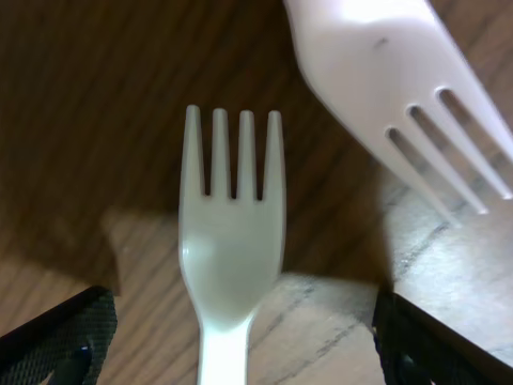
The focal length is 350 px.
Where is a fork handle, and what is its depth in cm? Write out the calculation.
Pixel: (222, 342)
Edge pixels: (200, 350), (246, 354)
Apparent size = sqrt((246 - 200)^2 + (354 - 350)^2) = 46 px
Actual size ≈ 1.4 cm
Distance from the camera = focal length * actual size / apparent size = 350 * 1.4 / 46 = 10.7 cm
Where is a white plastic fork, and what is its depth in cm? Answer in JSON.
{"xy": [379, 57], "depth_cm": 7.1}
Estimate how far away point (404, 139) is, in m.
0.078
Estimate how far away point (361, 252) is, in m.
0.090
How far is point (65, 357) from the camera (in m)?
0.073
